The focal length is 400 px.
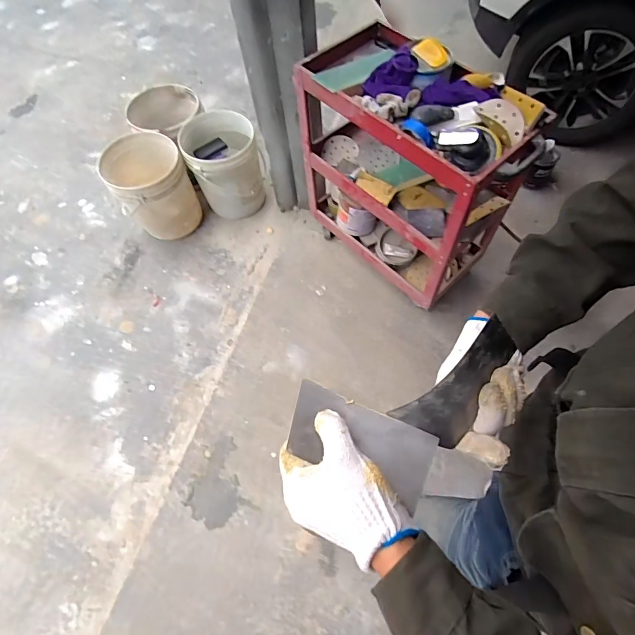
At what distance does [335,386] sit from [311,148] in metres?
0.839

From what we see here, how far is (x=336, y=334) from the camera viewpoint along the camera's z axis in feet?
5.052

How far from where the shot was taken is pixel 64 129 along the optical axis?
6.712ft

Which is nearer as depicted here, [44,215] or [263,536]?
[263,536]

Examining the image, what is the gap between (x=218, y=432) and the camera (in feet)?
4.680

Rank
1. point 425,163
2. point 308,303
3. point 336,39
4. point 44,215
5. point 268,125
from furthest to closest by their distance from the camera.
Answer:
point 336,39 → point 44,215 → point 308,303 → point 268,125 → point 425,163

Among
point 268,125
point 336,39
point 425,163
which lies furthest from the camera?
point 336,39

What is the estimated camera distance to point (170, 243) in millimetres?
1745

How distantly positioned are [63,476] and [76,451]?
0.079 metres

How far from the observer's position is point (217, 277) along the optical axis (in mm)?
1691

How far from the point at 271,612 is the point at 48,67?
2.715 metres

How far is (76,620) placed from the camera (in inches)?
49.40

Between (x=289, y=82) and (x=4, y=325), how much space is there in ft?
4.609

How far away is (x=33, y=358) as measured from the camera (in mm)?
1562

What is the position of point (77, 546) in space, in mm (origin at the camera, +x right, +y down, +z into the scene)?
(-743, 710, 1331)

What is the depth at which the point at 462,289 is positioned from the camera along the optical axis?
58.74 inches

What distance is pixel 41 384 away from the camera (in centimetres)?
152.0

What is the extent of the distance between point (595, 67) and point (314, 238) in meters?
1.306

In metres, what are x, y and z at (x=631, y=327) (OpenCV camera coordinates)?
(0.271, 0.009, 0.329)

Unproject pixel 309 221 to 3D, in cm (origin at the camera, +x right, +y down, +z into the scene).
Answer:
(-3.2, -42.3, 173.6)

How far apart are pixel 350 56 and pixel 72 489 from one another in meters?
1.621

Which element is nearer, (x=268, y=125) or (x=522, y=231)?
(x=268, y=125)

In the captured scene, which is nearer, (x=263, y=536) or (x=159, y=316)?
(x=263, y=536)
